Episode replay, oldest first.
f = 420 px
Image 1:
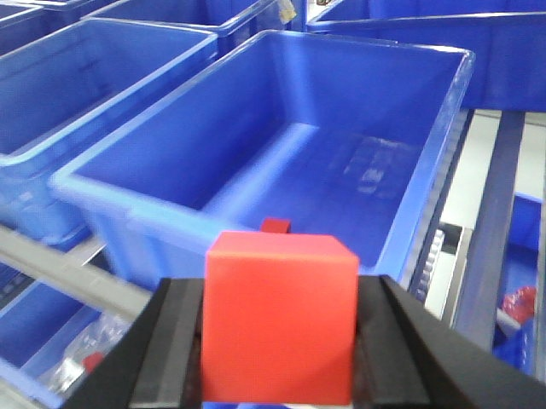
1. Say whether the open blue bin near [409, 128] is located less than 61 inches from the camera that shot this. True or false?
true
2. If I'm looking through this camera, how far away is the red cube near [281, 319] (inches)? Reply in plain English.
It's about 3.7 inches away.
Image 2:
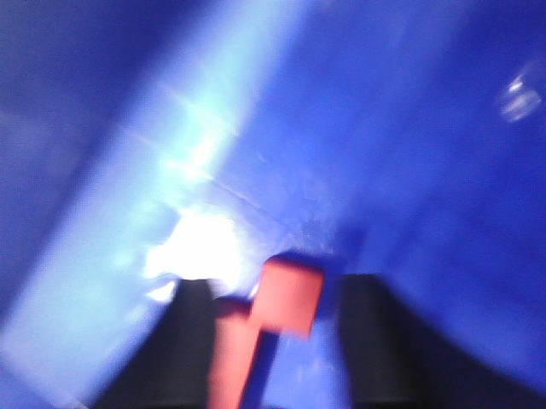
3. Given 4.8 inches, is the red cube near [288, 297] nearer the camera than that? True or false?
false
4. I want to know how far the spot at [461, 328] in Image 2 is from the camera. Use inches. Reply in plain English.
Depth: 10.0 inches.
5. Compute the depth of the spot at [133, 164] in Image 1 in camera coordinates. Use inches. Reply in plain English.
It's about 20.3 inches away.
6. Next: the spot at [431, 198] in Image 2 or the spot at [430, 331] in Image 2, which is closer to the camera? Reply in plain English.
That would be the spot at [430, 331] in Image 2.
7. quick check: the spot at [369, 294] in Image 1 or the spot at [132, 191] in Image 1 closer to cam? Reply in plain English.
I'd say the spot at [369, 294] in Image 1.
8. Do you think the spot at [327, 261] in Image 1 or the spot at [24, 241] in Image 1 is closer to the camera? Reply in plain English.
The spot at [327, 261] in Image 1, it seems.
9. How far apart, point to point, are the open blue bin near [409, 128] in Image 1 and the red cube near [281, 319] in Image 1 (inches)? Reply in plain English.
Close to 25.9 inches.
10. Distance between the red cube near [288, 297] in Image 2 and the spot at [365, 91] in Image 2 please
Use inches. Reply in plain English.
roughly 5.3 inches
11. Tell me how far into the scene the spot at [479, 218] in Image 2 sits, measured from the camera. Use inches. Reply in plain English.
Maybe 9.2 inches.
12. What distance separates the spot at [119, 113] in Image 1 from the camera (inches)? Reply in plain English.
22.7 inches from the camera.
